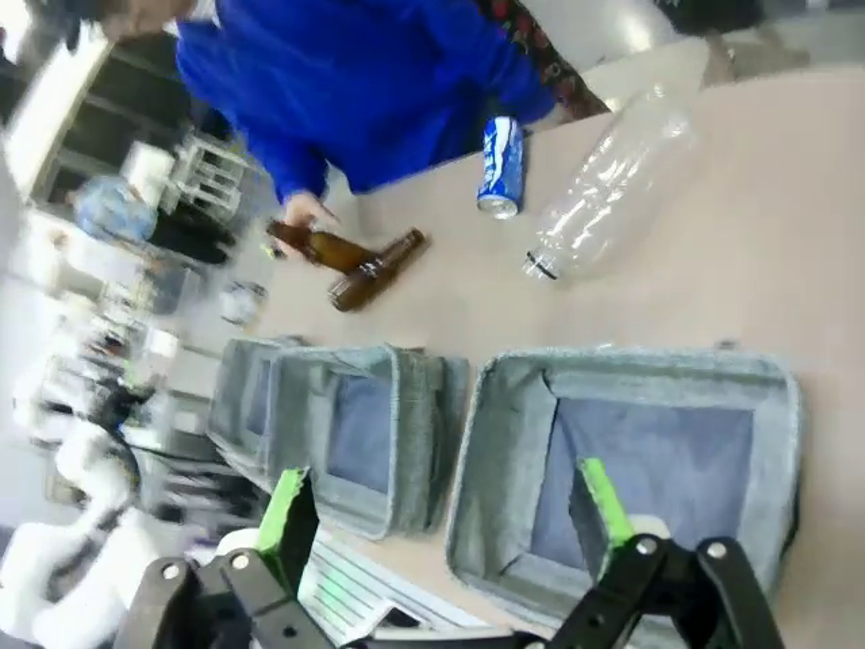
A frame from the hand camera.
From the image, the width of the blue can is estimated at 5.0 centimeters.
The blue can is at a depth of 57.3 centimeters.
